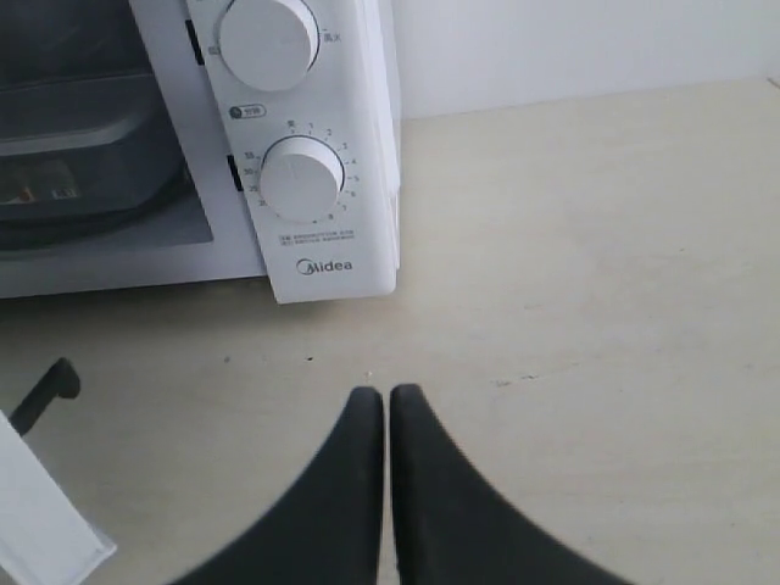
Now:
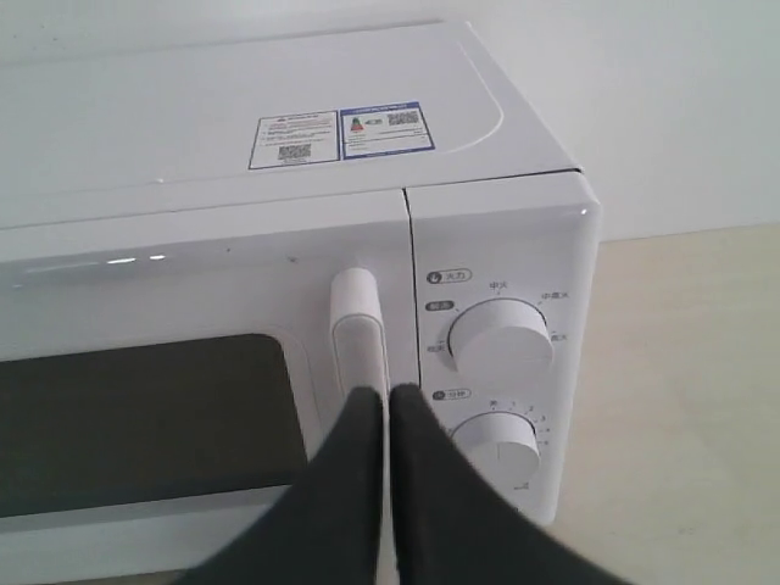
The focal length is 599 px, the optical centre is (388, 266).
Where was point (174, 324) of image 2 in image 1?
out of view
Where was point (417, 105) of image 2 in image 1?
out of view
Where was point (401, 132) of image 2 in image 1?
out of view
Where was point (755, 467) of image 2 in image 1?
[621, 261]
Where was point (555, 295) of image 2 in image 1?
out of view
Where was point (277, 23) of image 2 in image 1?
out of view
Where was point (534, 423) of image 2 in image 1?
[337, 152]
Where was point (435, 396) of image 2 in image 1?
[232, 114]
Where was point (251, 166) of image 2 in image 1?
out of view
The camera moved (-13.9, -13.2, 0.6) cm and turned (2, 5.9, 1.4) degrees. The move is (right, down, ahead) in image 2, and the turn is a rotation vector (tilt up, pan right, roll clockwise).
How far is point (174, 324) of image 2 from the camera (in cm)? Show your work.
In image 1: out of view, so can't triangulate
Estimated depth ≈ 26.7 cm
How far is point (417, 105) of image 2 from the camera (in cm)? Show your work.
In image 1: out of view, so can't triangulate
Estimated depth ≈ 34.3 cm
